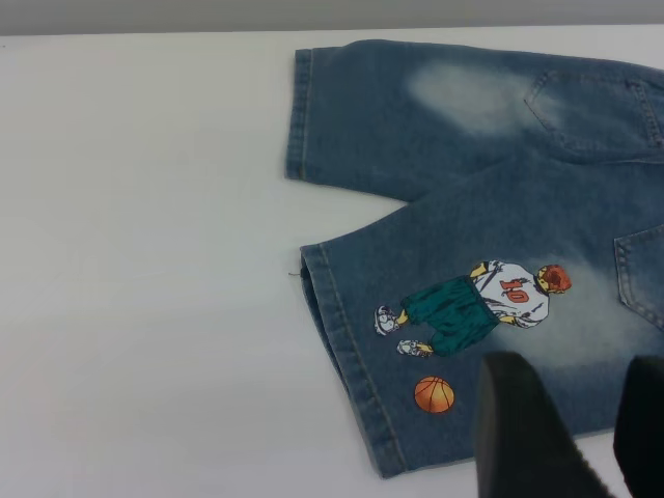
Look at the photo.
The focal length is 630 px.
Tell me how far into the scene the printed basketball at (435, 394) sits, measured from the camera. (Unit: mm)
454mm.
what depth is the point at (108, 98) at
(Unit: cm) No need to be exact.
60cm.
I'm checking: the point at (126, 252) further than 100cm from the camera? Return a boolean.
False
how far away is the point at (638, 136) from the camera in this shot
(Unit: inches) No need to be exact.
25in.
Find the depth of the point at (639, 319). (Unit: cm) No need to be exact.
51cm.
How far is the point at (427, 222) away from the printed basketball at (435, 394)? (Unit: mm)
157mm.
